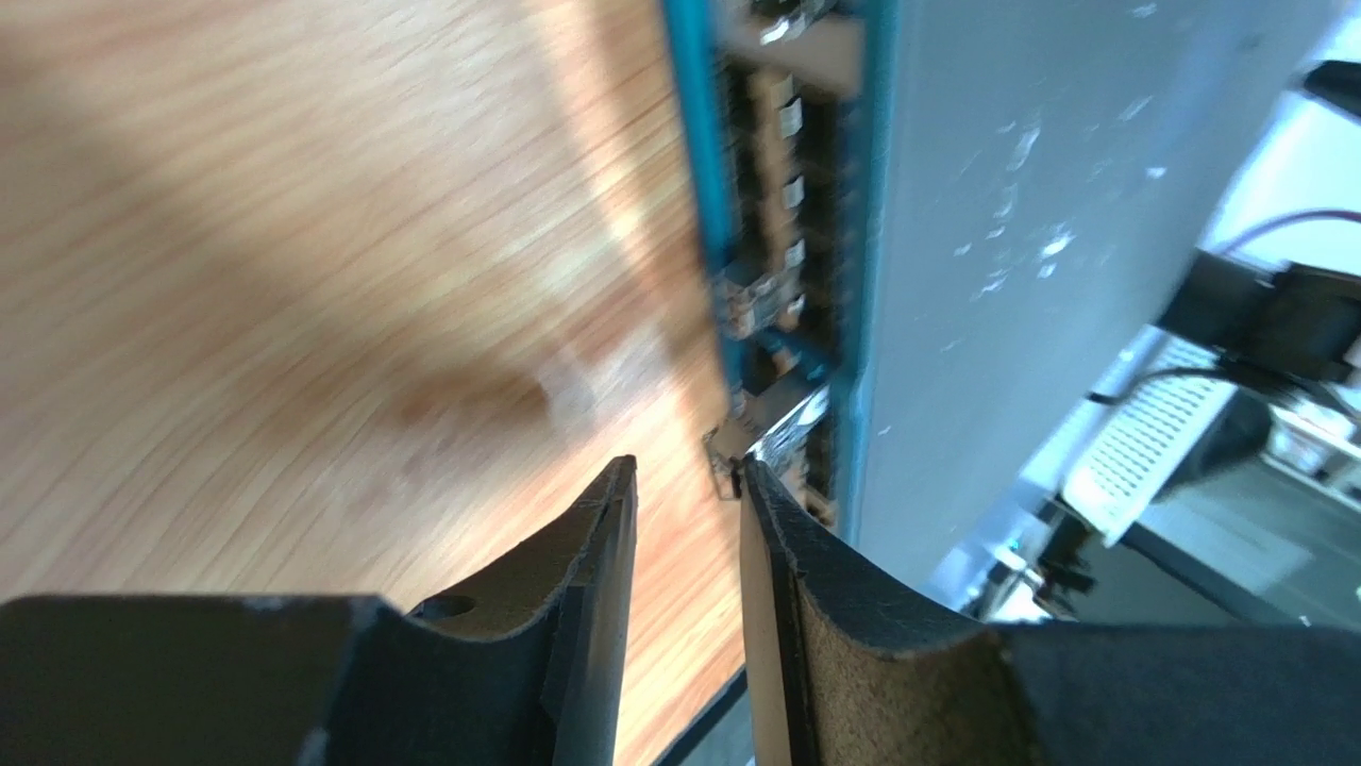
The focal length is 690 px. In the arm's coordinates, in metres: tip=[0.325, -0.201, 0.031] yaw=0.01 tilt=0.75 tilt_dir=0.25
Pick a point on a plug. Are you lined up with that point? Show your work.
Plug: at (767, 423)
Going straight down, the gripper lands at: (618, 419)
Error right in the picture ≈ 0.017 m
Error up in the picture ≈ 0.009 m
Picture right, in the arm's axes = (cos(yaw), sin(yaw)) = (cos(0.01), sin(0.01)) = (1.000, 0.010)
Picture up, in the arm's axes = (-sin(yaw), cos(yaw)) = (-0.010, 1.000)
Move = error right × picture right + error up × picture up = 0.017 × (1.000, 0.010) + 0.009 × (-0.010, 1.000) = (0.017, 0.009) m
Goal = tip + move = (0.325, -0.201) + (0.017, 0.009) = (0.342, -0.192) m
Length of the move = √(0.017² + 0.009²) = 0.019 m
Lined up (within 0.02 m)? 0.019 < 0.02, so yes
